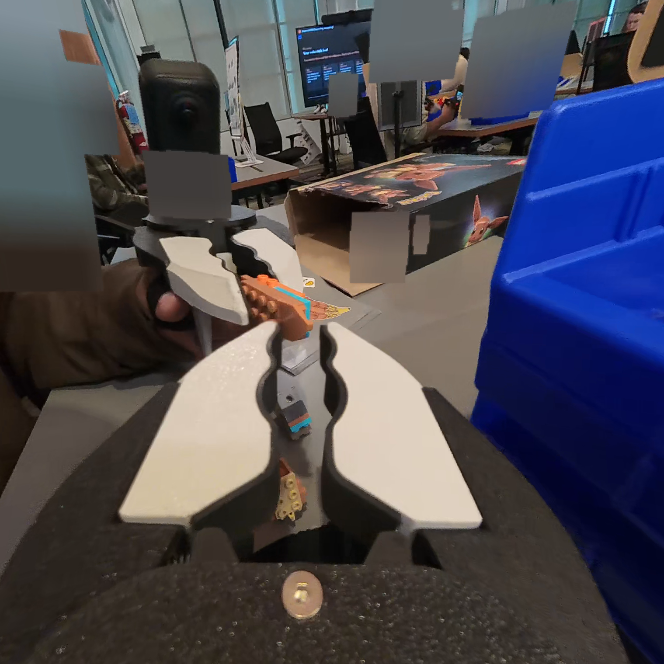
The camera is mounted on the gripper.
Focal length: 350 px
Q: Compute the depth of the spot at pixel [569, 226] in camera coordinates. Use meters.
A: It's roughly 0.135m from the lens.
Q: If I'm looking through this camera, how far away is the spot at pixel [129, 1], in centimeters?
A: The camera is 490.3cm from the spot at pixel [129, 1].
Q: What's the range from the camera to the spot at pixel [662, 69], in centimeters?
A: 40.2cm.
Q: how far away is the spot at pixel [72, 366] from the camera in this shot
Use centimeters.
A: Maybe 30.6cm.
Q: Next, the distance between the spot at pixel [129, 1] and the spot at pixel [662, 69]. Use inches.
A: ~275.8in
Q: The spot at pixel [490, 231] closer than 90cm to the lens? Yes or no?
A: yes
